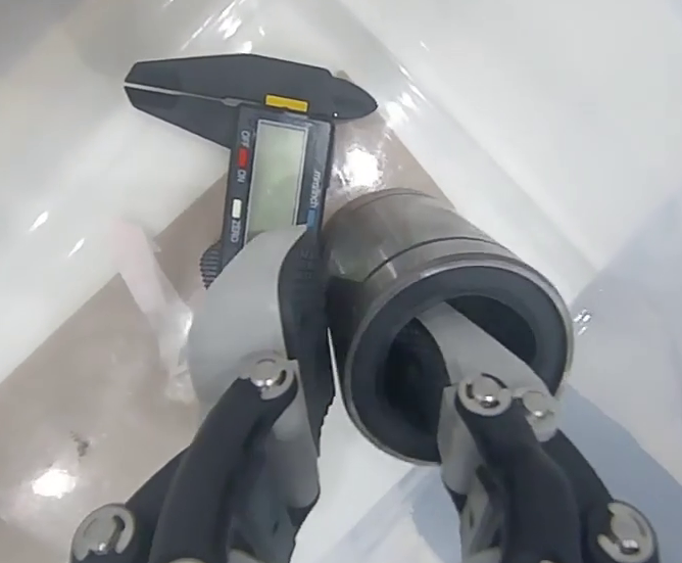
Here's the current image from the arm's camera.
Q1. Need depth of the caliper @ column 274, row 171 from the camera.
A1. 14.3 centimeters

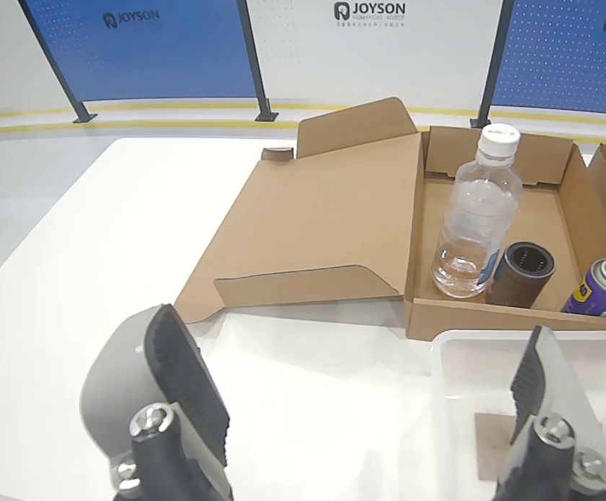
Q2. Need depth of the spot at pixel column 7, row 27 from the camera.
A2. 275.0 centimeters

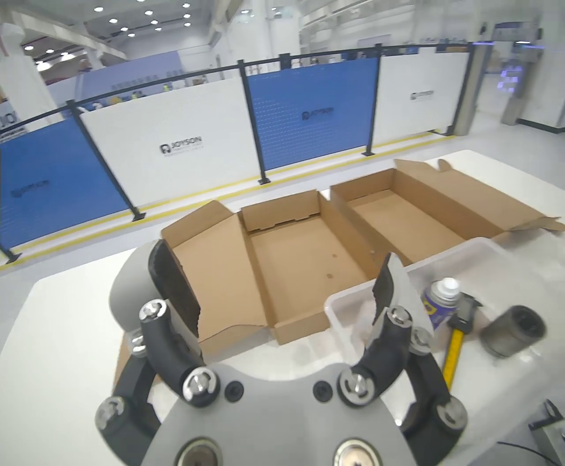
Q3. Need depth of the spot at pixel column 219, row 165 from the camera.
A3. 233.1 centimeters

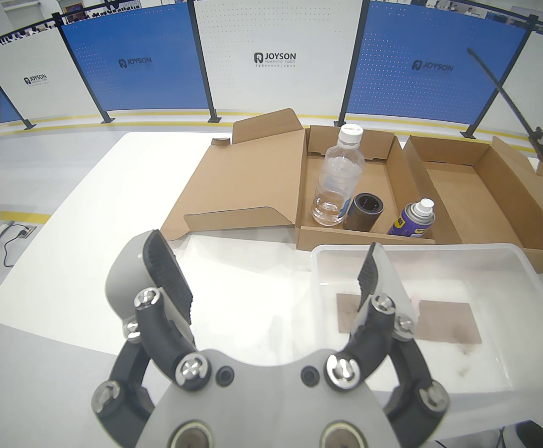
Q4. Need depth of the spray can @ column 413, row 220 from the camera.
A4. 28.8 centimeters

